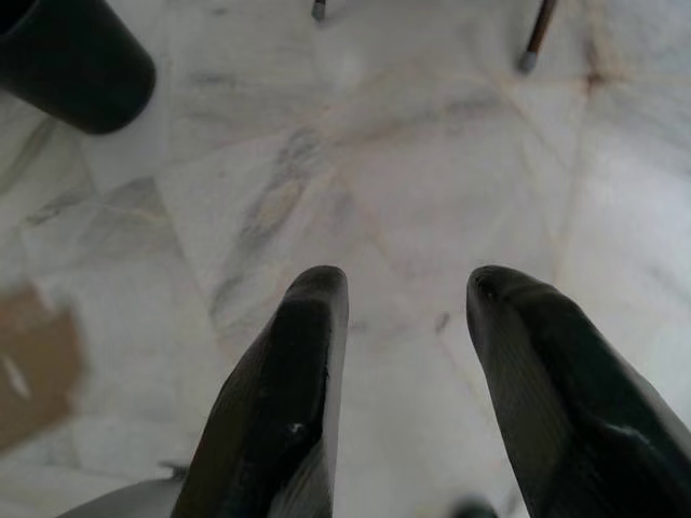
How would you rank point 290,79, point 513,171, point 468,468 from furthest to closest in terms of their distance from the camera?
1. point 290,79
2. point 513,171
3. point 468,468

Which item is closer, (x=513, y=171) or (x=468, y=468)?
(x=468, y=468)

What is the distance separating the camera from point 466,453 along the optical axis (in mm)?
635

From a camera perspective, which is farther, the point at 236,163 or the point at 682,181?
the point at 236,163

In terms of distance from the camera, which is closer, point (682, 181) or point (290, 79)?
point (682, 181)

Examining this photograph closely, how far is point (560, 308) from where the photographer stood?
70 millimetres

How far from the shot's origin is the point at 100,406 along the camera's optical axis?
2.697ft

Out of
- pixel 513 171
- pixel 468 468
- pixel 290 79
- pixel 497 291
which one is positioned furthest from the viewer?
pixel 290 79

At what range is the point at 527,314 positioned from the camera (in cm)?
7.0

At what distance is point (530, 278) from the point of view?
8.4 centimetres

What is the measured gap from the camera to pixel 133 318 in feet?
2.74

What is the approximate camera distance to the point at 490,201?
28.78 inches

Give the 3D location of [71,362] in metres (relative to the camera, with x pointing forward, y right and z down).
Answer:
(0.850, -0.520, 0.210)

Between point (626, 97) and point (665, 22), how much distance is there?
0.491ft

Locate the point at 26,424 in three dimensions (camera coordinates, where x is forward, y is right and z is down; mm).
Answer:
(850, -605, 329)

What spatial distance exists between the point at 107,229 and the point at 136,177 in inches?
4.71

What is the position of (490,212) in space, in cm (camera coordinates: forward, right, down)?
(72.6, 24.8, -6.9)

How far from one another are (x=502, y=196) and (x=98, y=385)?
31.85 inches

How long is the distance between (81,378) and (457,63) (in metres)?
0.93

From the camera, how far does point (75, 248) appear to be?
89.5 cm

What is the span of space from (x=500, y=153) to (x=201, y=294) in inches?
23.15

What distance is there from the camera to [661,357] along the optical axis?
622 millimetres

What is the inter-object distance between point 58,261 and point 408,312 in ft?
2.34
